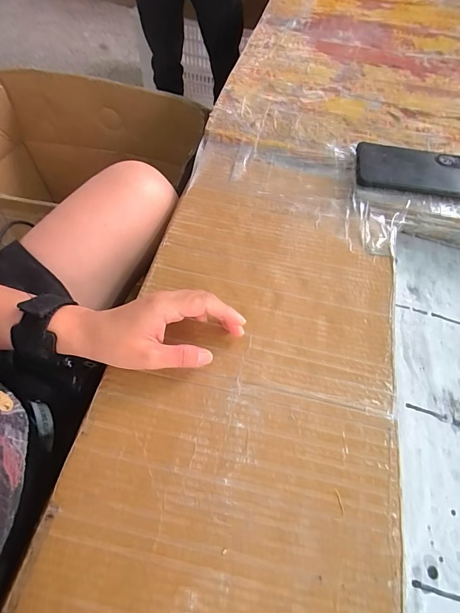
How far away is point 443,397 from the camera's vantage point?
334mm

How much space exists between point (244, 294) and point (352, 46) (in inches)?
24.12

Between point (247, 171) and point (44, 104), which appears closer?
point (247, 171)

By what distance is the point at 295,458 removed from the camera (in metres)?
0.27

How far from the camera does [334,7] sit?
75.1cm

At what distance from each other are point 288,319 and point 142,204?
0.766 ft

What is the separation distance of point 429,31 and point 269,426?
2.950 ft

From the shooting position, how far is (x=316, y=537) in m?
0.24

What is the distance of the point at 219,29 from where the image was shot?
113.5 centimetres

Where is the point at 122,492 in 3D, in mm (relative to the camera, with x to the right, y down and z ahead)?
(-81, 141, 253)

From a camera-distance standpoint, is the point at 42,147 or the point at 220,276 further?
the point at 42,147

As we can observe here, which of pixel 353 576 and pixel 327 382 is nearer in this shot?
pixel 353 576

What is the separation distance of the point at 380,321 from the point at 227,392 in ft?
0.56

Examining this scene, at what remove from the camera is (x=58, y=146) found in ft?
3.79

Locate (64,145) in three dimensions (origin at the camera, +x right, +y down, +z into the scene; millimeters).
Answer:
(-554, -541, 1153)

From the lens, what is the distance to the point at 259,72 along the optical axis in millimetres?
571

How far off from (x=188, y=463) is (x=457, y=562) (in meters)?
0.23

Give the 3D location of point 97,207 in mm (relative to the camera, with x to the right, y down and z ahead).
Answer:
(-155, -116, 402)

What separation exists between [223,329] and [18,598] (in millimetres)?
238

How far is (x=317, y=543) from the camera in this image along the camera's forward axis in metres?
0.24

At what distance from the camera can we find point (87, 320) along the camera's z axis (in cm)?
28.0

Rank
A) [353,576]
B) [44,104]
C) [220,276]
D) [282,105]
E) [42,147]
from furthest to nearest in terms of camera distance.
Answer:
1. [42,147]
2. [44,104]
3. [282,105]
4. [220,276]
5. [353,576]

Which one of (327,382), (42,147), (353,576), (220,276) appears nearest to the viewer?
(353,576)
